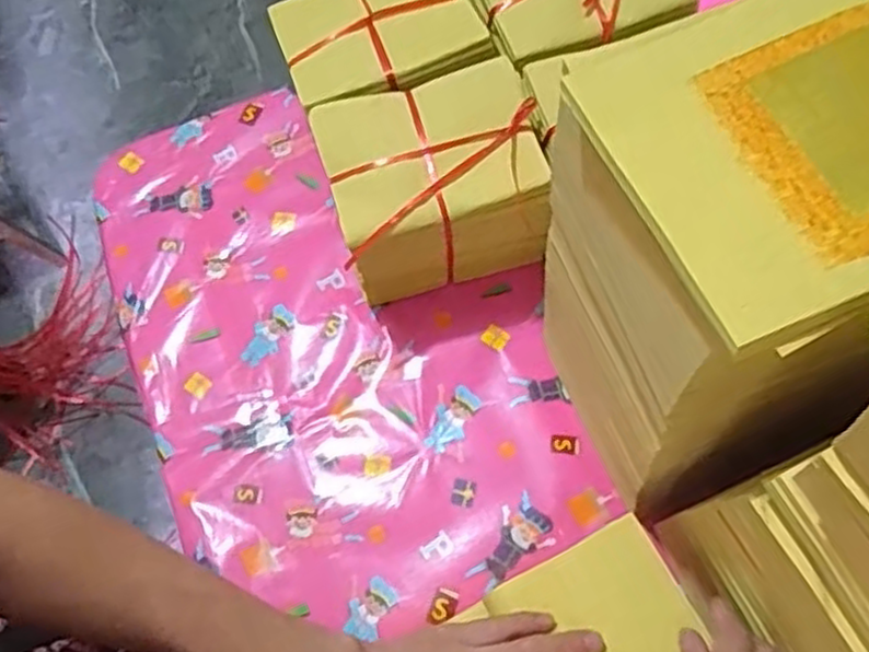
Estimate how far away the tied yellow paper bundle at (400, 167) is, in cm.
65.5
